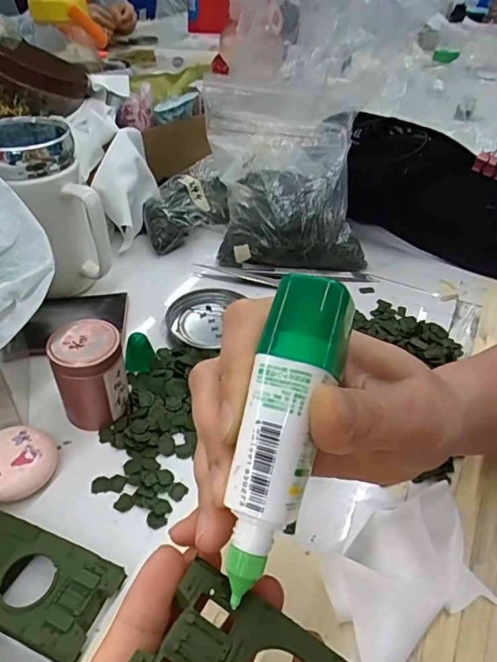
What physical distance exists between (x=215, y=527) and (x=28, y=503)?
0.187m

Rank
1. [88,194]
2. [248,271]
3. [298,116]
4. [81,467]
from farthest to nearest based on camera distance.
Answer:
[298,116]
[248,271]
[88,194]
[81,467]

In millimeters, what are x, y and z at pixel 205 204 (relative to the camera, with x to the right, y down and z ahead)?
(-46, -134, 512)

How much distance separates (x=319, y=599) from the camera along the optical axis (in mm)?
254

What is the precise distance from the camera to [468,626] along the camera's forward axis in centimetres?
24.8

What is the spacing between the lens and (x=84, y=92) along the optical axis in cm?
52.8

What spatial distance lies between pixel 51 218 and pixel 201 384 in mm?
281

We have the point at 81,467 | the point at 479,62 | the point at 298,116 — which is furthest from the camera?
the point at 479,62

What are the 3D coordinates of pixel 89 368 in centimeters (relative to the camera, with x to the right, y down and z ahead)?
(-9.7, 2.3, 29.4)

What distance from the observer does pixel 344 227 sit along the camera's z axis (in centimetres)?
47.9

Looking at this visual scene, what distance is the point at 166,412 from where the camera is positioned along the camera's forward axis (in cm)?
33.8

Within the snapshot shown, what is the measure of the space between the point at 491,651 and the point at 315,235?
1.131 feet

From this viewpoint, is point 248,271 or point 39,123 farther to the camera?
point 248,271

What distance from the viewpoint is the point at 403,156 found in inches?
19.53

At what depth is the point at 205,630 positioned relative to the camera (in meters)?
0.140

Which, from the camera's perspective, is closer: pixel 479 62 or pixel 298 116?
pixel 298 116

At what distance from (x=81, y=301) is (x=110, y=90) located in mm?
263

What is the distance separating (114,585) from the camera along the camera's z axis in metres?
0.243

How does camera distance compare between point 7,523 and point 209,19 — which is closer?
point 7,523

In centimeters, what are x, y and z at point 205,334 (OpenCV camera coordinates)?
(-3.7, 0.3, 41.4)

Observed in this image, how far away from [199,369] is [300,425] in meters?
0.056

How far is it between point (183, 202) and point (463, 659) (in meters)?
0.437

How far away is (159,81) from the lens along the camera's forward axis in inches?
23.60
